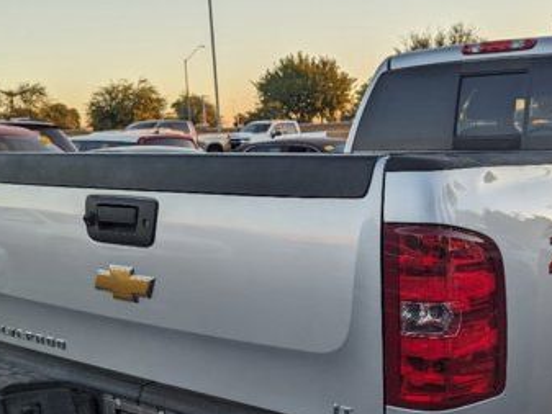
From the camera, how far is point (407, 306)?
173cm

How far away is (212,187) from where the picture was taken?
2080 mm

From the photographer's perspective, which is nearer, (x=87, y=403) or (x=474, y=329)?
(x=474, y=329)

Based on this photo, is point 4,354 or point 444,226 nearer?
point 444,226

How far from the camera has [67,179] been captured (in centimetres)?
248

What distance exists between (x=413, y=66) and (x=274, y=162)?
259 cm

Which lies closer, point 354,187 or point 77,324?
point 354,187

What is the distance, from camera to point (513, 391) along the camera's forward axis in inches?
71.6

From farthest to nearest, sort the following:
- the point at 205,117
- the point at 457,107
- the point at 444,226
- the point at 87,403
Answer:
the point at 205,117
the point at 457,107
the point at 87,403
the point at 444,226

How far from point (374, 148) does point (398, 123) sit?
21cm

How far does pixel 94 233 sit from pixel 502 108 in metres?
2.41

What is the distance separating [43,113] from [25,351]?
2613 inches

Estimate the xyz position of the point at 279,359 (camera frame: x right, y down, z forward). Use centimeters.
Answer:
(1, 40, 198)

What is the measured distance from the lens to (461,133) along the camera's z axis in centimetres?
406

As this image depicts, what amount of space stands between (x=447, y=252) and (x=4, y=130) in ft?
20.1

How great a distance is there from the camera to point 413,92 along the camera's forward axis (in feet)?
14.2

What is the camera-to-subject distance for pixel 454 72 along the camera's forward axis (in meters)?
4.11

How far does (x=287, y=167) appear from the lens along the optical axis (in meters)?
1.94

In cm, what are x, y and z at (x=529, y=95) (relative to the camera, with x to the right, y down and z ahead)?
(131, -58, 379)

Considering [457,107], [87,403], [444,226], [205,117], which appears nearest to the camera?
[444,226]

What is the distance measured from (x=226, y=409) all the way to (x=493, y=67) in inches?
102

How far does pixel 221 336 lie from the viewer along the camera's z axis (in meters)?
2.08

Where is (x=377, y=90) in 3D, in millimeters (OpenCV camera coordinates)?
(615, -699, 4510)
